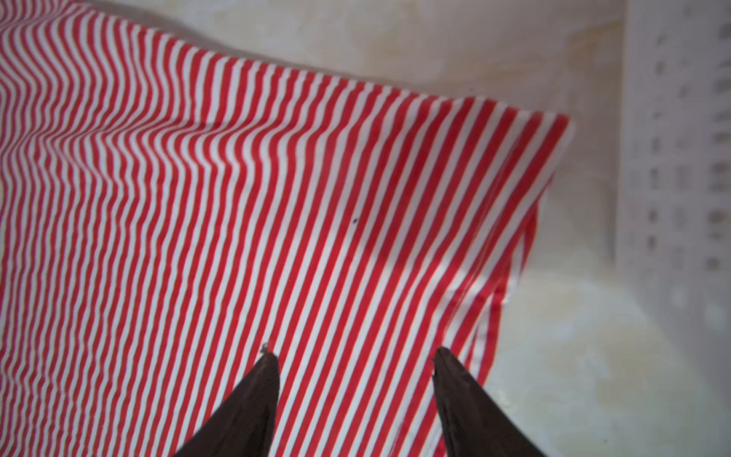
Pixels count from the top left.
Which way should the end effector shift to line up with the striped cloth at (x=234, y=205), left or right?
Left

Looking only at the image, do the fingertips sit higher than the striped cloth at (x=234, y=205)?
No

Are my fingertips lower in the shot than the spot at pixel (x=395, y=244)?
Yes

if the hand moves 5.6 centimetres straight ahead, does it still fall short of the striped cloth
Yes

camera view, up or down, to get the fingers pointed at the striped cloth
Up

